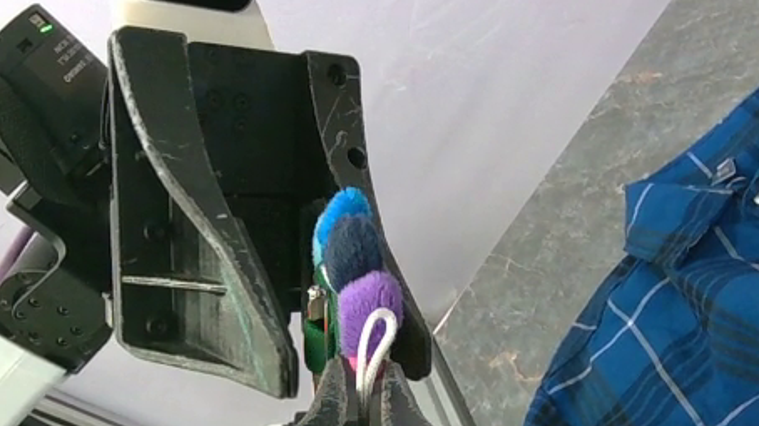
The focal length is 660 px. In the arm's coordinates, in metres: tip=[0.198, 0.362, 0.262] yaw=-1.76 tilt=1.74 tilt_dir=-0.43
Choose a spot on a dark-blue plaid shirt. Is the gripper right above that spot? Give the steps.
Dark-blue plaid shirt: at (739, 360)
Going straight down, the gripper lands: below the picture
Gap right in the picture ≈ 0.015 m
Gap up in the picture ≈ 0.150 m
Picture right, in the arm's axes = (cos(yaw), sin(yaw)) = (cos(-1.76), sin(-1.76)) = (-0.188, -0.982)
Picture up, in the arm's axes = (-sin(yaw), cos(yaw)) = (0.982, -0.188)
Move = gap right × picture right + gap up × picture up = 0.015 × (-0.188, -0.982) + 0.150 × (0.982, -0.188) = (0.144, -0.043) m
Goal = tip + move = (0.198, 0.362) + (0.144, -0.043) = (0.342, 0.319) m
Distance to move = √(0.144² + (-0.043)²) = 0.150 m
Lined up (within 0.02 m)? 0.150 ≥ 0.02, so no
